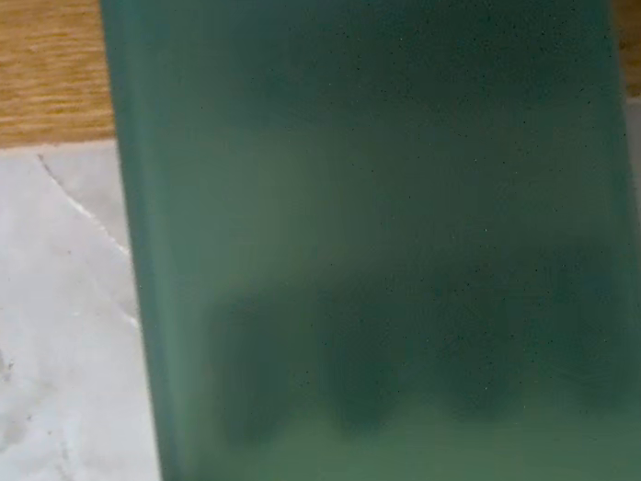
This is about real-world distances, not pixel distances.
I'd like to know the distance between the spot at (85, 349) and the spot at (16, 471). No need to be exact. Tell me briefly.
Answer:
0.04 meters or so.
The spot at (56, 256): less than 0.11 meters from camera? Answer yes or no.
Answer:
no
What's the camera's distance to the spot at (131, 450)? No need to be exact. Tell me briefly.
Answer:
Close to 0.16 meters.
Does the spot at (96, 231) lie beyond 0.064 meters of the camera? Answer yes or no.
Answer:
yes
